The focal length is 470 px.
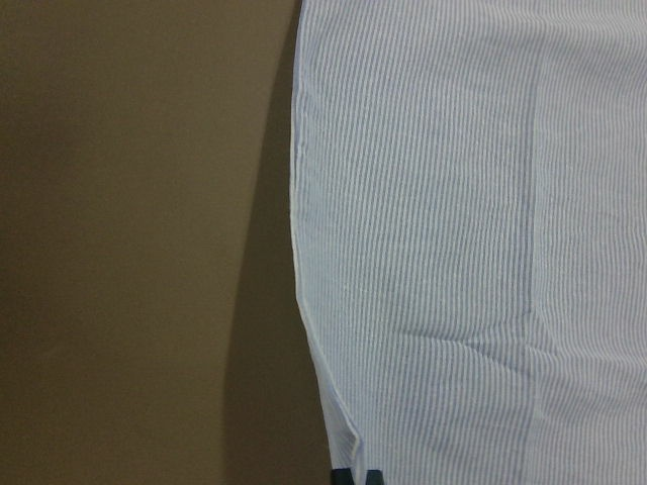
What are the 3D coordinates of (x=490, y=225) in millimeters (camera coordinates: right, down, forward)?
(82, -9, 230)

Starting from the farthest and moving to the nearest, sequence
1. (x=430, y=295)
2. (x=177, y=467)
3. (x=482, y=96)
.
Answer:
(x=482, y=96), (x=430, y=295), (x=177, y=467)

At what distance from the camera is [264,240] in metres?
0.21

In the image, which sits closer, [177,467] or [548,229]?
[177,467]

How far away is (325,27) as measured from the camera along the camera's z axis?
0.753 ft

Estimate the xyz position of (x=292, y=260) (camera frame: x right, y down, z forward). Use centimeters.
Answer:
(-1.4, 0.7, 20.7)

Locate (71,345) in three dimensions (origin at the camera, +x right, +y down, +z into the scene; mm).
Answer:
(-98, 39, 183)

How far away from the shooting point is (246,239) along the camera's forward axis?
20.4 cm

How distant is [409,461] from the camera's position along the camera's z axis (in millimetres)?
201

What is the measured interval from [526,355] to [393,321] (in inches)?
2.56

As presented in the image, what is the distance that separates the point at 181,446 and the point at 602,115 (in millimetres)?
266

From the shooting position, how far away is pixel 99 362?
184mm

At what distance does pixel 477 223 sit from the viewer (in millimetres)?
228

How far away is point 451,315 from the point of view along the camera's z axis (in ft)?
0.71

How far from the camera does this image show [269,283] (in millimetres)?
203

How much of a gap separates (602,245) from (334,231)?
141mm

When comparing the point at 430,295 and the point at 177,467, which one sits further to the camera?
the point at 430,295

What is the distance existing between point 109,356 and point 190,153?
9.1 centimetres

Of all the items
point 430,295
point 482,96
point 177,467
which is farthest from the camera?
point 482,96

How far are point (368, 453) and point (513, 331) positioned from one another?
87mm

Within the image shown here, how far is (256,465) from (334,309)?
2.76 inches

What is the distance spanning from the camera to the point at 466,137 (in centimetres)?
23.5

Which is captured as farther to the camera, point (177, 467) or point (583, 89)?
point (583, 89)
